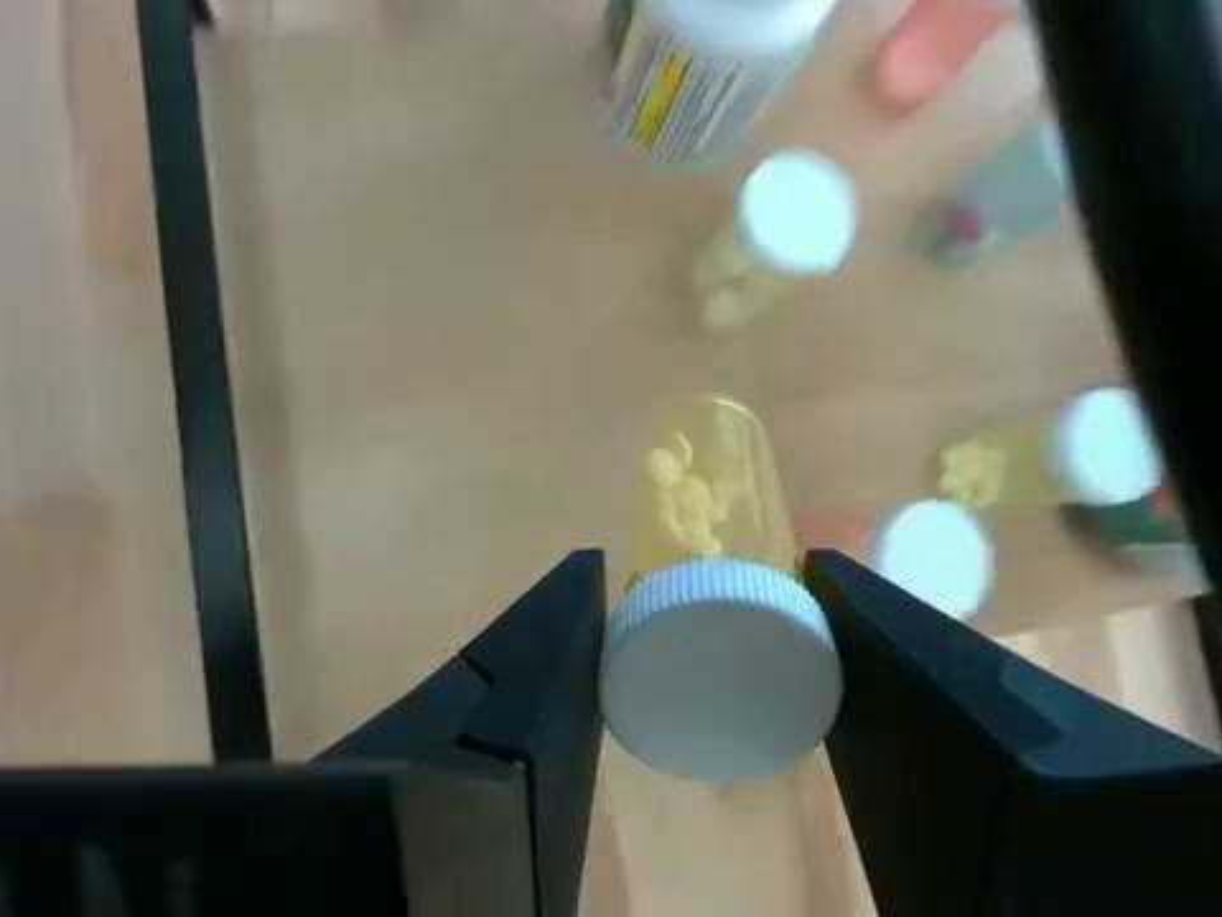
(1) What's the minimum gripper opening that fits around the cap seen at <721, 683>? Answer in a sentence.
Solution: The breadth of the cap seen at <721, 683> is about 25 millimeters.
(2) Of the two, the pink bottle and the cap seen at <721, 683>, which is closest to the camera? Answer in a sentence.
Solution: Weighing the pink bottle against the cap seen at <721, 683> for camera distance, the nearer is the cap.
